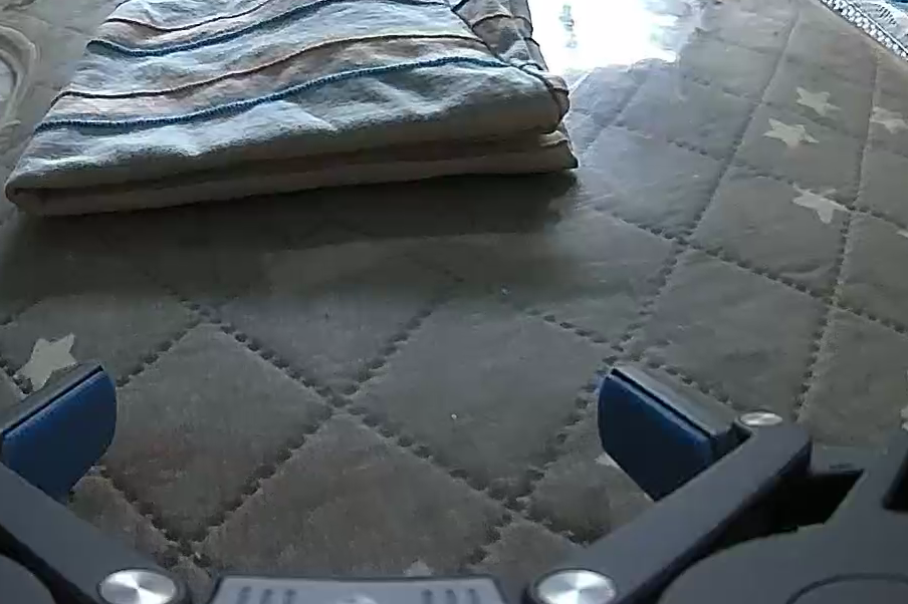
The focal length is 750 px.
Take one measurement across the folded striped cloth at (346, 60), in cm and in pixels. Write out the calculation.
Actual size ≈ 19.4 cm
Edges: (66, 87), (534, 42)
Apparent size = √((534 - 66)² + (87 - 42)²) = 470 px
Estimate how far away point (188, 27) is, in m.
0.347
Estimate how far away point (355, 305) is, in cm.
21.5
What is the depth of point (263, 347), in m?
0.203
